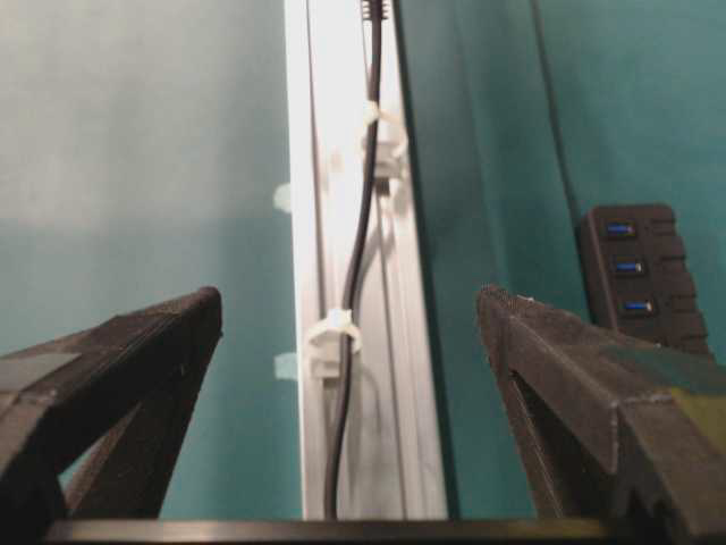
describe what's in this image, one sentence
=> A wrist or gripper camera view between two dark gripper fingers, showing a silver metal rail with a black cable clipped along it on a green surface, and a black USB hub to the right.
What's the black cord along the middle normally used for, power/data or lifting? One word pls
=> power/data
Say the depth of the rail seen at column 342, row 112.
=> 40.3 cm
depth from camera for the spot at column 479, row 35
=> 44.3 cm
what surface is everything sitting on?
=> a flat teal-green surface
